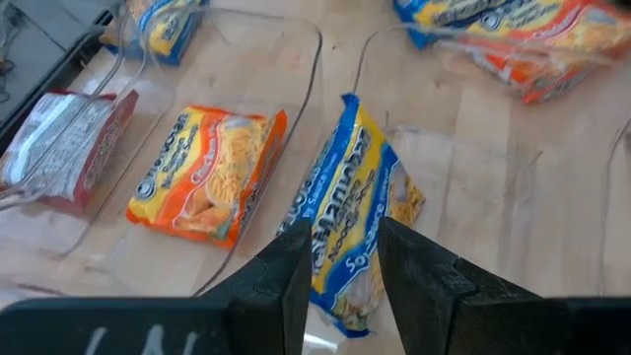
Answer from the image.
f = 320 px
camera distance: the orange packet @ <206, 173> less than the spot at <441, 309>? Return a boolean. false
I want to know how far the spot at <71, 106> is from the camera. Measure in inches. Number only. 13.5
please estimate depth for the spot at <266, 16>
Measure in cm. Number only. 43.3
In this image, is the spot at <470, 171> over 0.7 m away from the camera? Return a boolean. false
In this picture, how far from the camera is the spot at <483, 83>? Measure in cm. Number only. 32.7
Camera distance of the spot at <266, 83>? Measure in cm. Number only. 37.3
